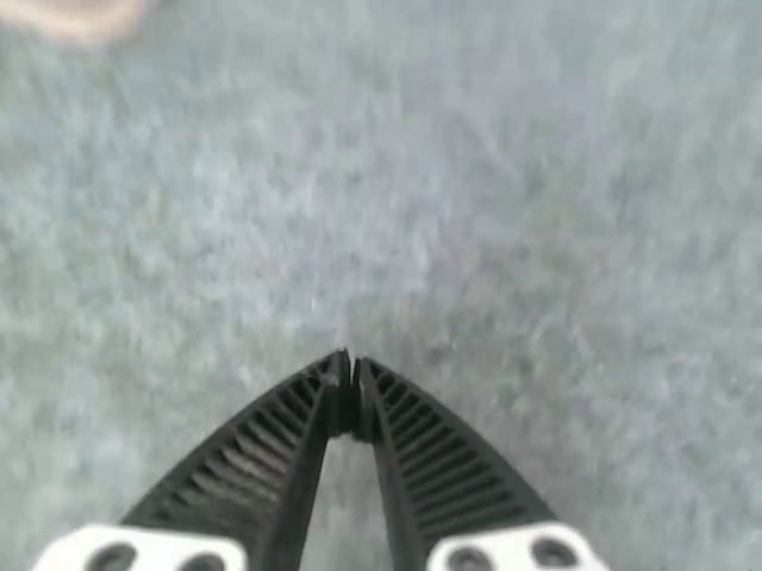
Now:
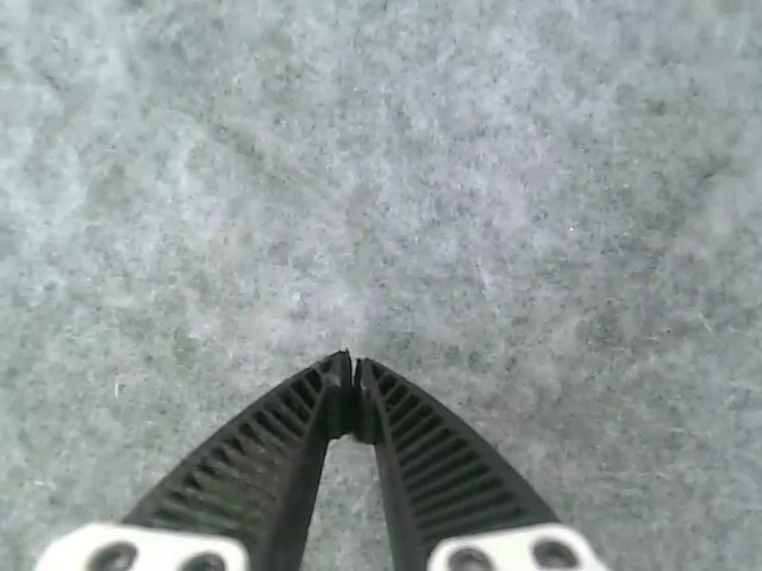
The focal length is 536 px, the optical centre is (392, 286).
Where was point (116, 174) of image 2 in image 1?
out of view
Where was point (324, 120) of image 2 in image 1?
[63, 300]
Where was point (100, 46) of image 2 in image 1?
out of view
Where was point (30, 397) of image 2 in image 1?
out of view
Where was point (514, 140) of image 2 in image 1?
[243, 261]
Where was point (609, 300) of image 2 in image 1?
hidden
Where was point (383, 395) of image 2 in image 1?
on the gripper
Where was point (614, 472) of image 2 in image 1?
hidden
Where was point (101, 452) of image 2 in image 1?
out of view
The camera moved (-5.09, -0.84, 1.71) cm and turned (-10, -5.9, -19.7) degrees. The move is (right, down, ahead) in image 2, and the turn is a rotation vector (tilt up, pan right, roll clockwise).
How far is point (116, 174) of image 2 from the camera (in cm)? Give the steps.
In image 1: out of view, so can't triangulate
Depth ≈ 13.4 cm
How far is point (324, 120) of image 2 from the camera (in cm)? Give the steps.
In image 1: (63, 300)
Lens distortion: small
With the camera's turn undone = (63, 300) rotated by (10, 5.9, 19.7) degrees = (156, 109)
Parallax in x = 156 - 324 = -168 px
Pixels from centre = 156 - 392 = -236 px
Depth = (focal length * move right - pixels from centre * move ahead) / parallax = (536 * (-5.09) - (-236) * 1.71) / (-168) = (-2728.24 - (-403.56)) / (-168) = -2324.68 / (-168) = 13.8 cm
